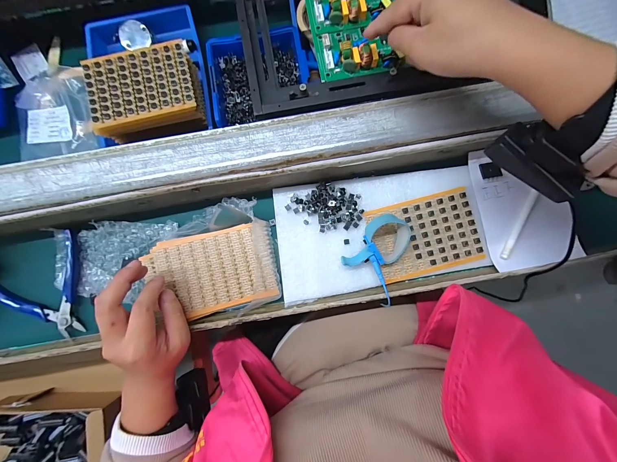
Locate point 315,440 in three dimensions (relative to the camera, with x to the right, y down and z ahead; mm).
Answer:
(6, 167, 218)

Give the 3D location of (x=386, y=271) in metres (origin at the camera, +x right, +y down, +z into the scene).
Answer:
(0.090, 0.047, 0.314)

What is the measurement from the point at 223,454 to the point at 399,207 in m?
0.294

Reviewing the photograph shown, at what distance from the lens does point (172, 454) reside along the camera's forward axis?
11.31 inches

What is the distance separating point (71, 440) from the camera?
0.497m

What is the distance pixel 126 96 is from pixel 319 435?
0.407m

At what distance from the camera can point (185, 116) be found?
13.25 inches

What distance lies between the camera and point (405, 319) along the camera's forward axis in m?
0.357

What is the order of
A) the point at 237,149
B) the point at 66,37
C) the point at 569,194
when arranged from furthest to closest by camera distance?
the point at 66,37 → the point at 237,149 → the point at 569,194

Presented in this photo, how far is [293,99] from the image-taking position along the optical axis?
28.6 cm

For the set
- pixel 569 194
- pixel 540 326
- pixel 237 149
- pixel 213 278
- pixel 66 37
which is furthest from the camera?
pixel 540 326

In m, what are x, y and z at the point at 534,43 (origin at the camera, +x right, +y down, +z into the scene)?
(0.142, -0.118, 0.172)

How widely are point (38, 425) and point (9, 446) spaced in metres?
0.085

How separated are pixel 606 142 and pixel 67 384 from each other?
3.622 ft

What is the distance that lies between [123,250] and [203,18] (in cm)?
42.7

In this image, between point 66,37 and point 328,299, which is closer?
point 328,299

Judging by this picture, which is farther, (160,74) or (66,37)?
(66,37)

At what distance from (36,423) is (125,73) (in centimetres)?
65.0

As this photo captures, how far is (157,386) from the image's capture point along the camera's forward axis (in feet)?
0.931

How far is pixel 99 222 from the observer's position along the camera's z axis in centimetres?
31.4

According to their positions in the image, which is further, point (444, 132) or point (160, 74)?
point (160, 74)

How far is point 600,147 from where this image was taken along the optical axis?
6.95 inches

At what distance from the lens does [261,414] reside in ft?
0.791
